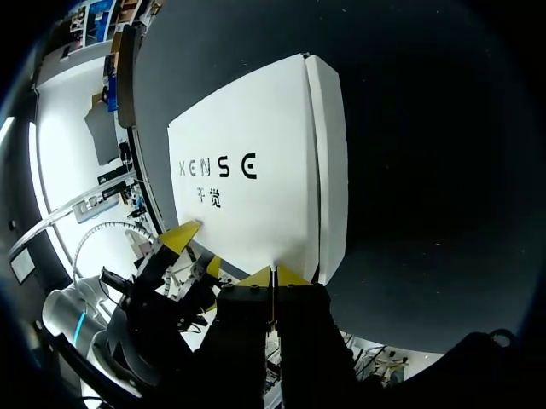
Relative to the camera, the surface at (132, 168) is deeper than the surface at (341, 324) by 30.9 in.
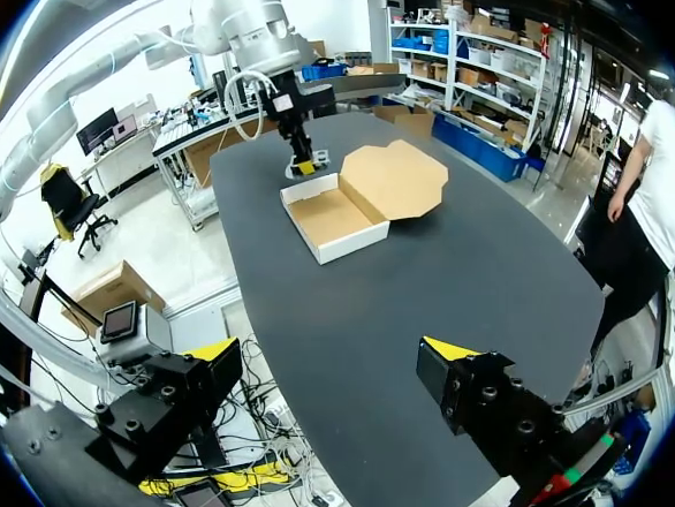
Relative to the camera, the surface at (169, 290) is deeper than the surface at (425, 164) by 32.3 in.
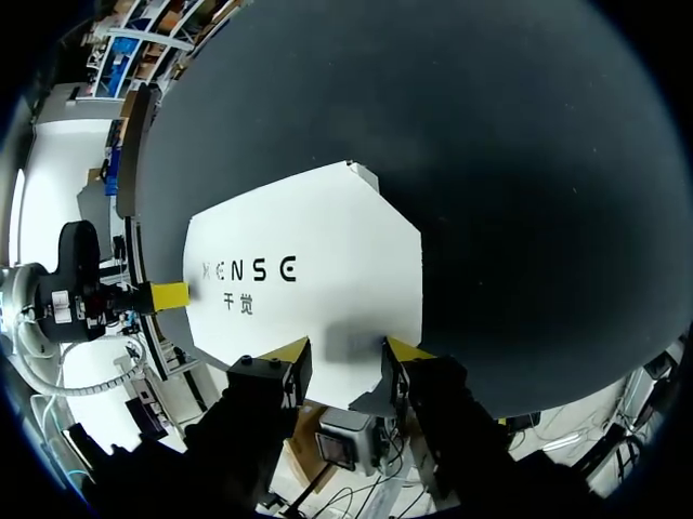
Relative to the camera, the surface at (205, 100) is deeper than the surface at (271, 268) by 4.2 in.
